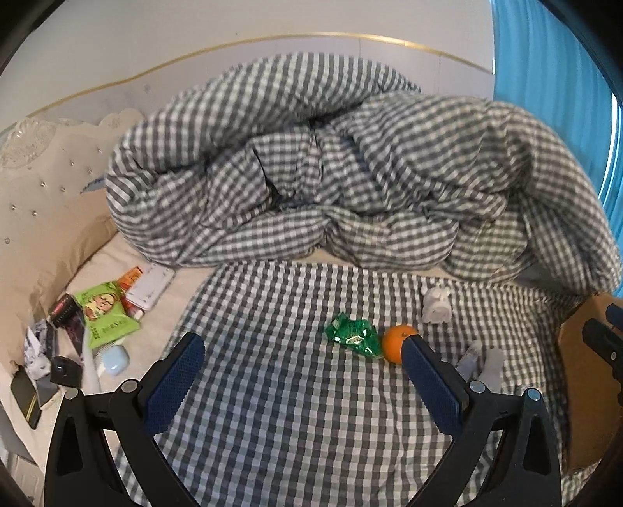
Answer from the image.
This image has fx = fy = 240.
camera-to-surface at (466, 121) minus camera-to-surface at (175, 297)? Approximately -159 mm
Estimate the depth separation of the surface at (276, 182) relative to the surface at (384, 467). Approximately 217 mm
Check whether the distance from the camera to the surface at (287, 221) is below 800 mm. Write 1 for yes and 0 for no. 1
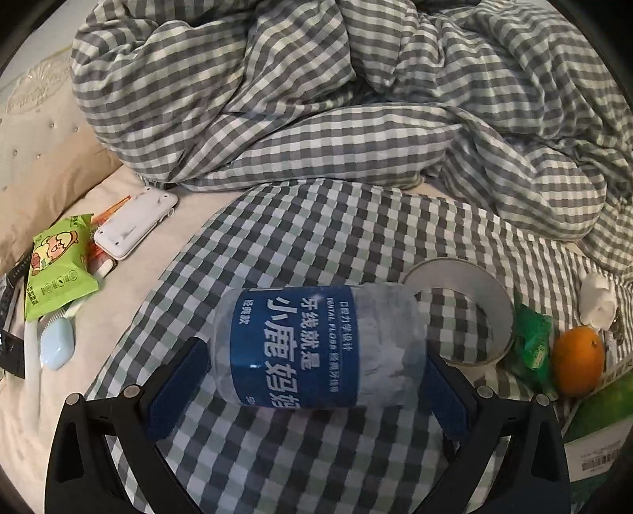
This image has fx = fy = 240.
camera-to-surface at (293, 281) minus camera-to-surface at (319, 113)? Approximately -41 mm
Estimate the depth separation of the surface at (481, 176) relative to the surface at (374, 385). Approximately 102 mm
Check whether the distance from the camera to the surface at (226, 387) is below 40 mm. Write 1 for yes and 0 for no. 0
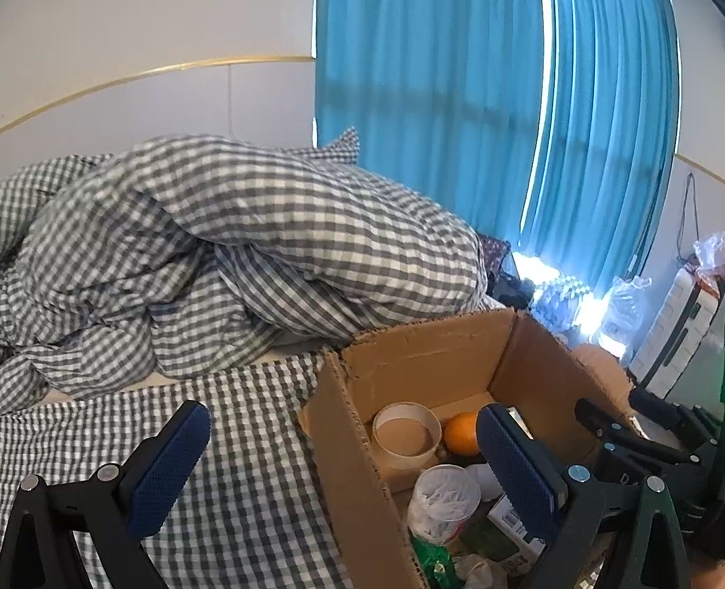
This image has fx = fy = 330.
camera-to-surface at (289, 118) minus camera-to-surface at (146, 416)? Approximately 751 mm
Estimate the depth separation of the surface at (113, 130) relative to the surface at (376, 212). Approximately 467 mm
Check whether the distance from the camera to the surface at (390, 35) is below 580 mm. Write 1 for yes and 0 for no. 0
